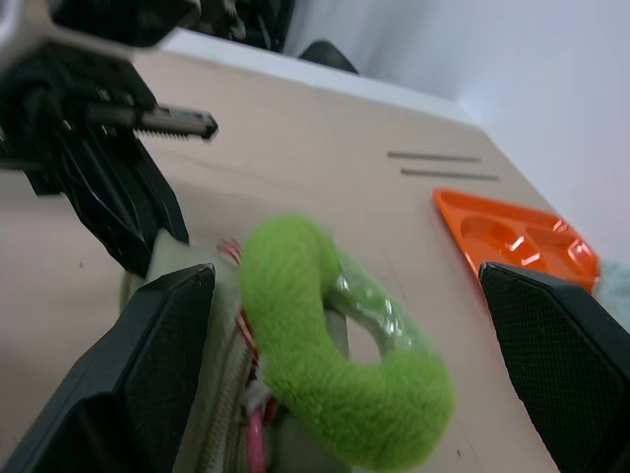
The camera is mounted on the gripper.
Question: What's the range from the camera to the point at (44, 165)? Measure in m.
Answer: Around 0.152m.

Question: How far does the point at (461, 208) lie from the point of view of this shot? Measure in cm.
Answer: That's 50.8cm.

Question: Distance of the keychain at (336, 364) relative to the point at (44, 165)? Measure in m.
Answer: About 0.140m.

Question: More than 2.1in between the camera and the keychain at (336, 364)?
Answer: yes

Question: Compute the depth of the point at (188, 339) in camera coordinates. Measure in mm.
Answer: 80mm, roughly.

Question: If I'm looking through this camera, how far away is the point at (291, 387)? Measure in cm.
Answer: Approximately 8.4cm.

